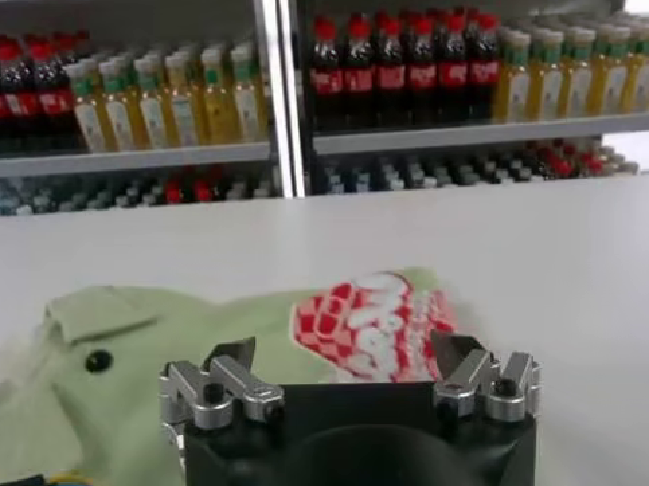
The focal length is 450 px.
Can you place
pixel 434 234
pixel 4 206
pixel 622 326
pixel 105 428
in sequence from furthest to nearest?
pixel 4 206, pixel 434 234, pixel 622 326, pixel 105 428

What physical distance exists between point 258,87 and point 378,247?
28.19 inches

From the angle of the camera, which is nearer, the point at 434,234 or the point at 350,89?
the point at 434,234

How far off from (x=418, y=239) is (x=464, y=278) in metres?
0.075

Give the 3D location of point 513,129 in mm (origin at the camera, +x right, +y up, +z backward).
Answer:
(438, 262, -1019)

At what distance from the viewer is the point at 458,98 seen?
1021 mm

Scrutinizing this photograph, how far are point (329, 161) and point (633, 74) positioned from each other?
0.765m

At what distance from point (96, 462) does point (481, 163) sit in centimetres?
119.2

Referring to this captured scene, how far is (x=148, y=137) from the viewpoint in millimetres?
1055

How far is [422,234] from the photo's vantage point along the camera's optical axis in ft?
1.450

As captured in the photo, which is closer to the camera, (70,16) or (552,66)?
(552,66)

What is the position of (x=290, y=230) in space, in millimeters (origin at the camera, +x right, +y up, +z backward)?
(-35, 13, -465)

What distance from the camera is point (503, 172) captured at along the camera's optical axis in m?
1.152

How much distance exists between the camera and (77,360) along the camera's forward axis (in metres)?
0.304

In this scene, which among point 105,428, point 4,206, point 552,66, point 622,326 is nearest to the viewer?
point 105,428

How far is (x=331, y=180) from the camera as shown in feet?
4.045

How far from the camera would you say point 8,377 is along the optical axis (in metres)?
0.300

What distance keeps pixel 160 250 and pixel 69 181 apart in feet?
3.362

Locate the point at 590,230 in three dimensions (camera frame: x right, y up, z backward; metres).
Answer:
(0.260, 0.013, -0.427)

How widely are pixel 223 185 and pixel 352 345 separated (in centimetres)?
99.1

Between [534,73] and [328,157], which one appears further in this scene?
[328,157]

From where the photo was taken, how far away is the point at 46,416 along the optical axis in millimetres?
262

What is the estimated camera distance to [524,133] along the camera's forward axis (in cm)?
102.7
